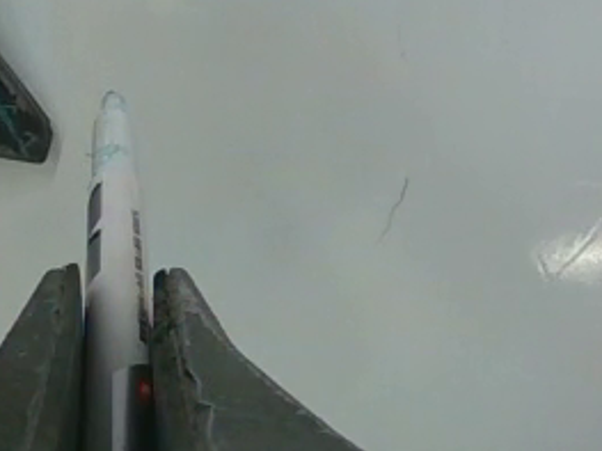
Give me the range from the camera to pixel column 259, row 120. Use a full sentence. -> From the lens, pixel column 259, row 120 is about 294 millimeters away.
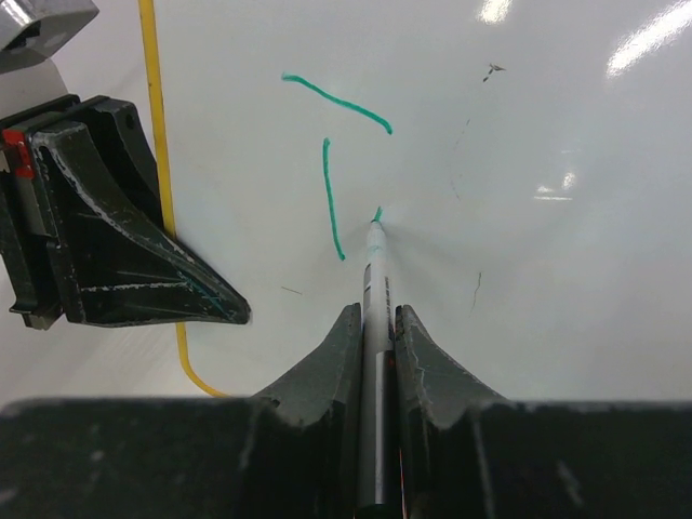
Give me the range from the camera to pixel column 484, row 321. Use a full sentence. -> From the lens, pixel column 484, row 321 is about 231 millimeters away.
